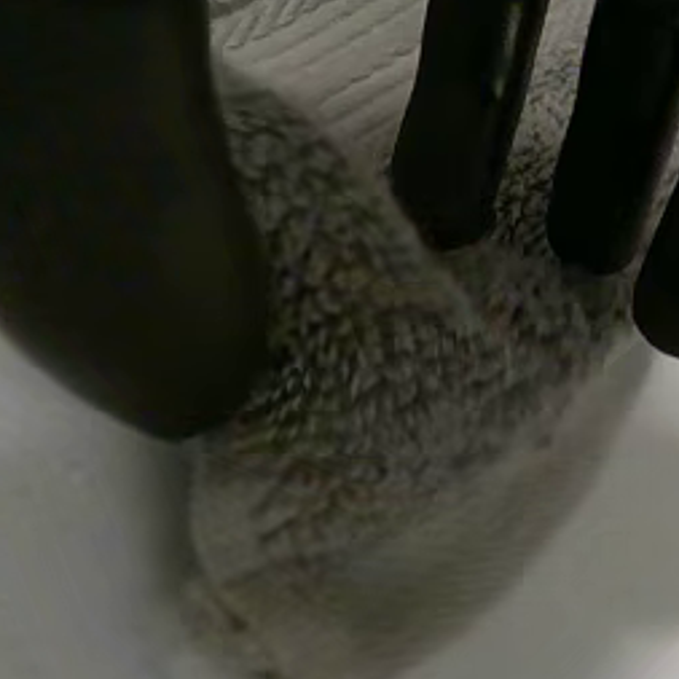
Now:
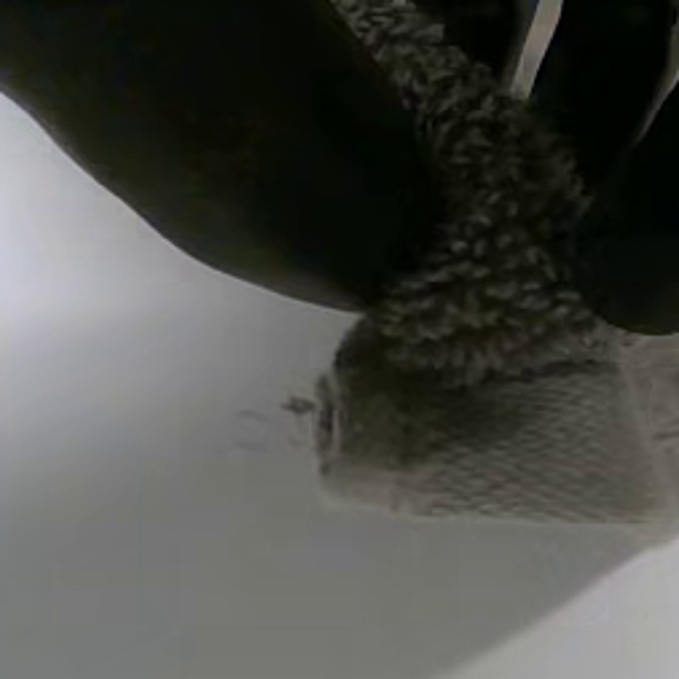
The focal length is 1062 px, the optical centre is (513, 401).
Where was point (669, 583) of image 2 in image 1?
out of view
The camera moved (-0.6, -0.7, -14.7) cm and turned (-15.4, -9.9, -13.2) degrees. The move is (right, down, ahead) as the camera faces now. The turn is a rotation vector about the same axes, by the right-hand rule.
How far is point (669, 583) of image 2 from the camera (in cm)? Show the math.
In image 1: out of view, so can't triangulate
Depth: about 27.8 cm
